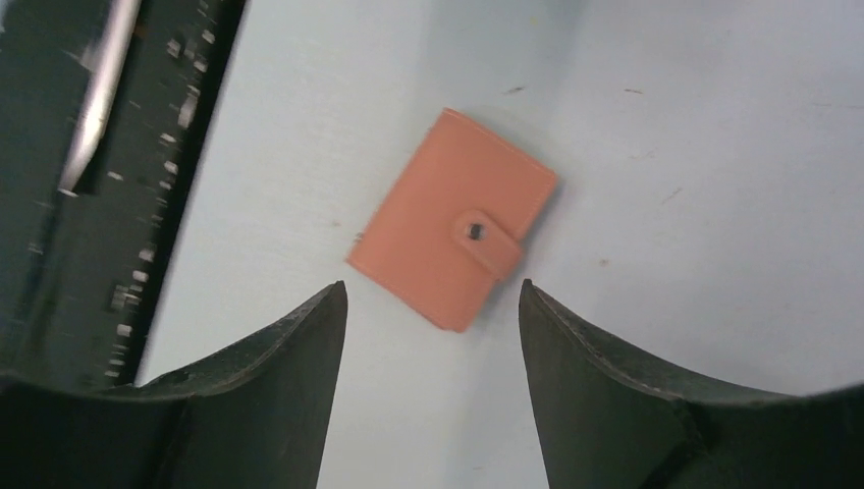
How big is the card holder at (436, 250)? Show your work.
True size ≈ 10.3 cm
Edges: (404, 301), (509, 144)
Size in the image = √((509 - 404)² + (301 - 144)²) = 189 px
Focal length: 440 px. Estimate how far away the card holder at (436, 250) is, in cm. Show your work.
Distance from the camera = focal length · true size / size in the image = 440 · 10.3 / 189 = 24.0 cm
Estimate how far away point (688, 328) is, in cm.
26.3
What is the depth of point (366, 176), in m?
0.261
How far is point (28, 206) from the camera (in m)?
0.254
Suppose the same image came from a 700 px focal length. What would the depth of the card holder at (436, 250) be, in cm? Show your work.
Distance from the camera = focal length · true size / size in the image = 700 · 10.3 / 189 = 38.1 cm
